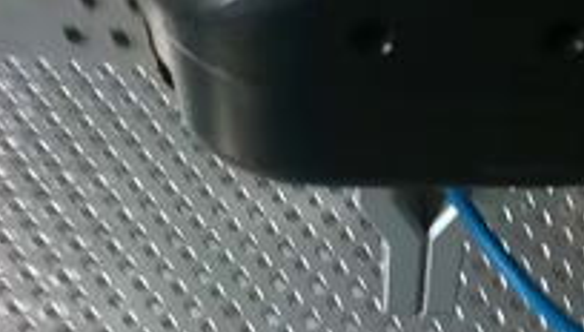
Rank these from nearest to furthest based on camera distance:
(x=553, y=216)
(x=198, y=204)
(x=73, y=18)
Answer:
(x=553, y=216)
(x=198, y=204)
(x=73, y=18)

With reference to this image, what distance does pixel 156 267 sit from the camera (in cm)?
44.9

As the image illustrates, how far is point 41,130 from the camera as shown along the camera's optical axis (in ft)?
1.681

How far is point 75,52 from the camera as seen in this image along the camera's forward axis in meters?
0.545

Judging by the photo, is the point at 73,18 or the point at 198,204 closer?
the point at 198,204

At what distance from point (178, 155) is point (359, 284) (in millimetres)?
130

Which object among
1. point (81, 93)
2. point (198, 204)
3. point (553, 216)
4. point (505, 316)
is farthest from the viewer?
point (81, 93)

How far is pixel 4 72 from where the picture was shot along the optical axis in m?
0.542

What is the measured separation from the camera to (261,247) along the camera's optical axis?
44.8 cm

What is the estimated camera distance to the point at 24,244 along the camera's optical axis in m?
0.467

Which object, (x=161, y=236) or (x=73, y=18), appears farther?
(x=73, y=18)

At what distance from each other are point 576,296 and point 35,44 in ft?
1.159

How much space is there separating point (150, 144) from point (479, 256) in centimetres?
19.4

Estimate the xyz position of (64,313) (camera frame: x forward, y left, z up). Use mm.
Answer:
(440, 114, -74)

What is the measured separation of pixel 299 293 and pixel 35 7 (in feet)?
0.888

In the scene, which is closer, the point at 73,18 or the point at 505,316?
the point at 505,316

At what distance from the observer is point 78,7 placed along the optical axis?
0.568 metres

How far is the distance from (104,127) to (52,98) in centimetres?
4.1

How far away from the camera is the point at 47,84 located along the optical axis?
1.749 ft

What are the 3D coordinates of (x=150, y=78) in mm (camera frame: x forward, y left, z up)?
(526, 83, 51)

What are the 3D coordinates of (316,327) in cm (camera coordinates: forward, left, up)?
(41.7, -1.2, -7.8)

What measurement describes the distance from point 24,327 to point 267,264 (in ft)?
0.406

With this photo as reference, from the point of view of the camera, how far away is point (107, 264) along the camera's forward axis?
1.487ft
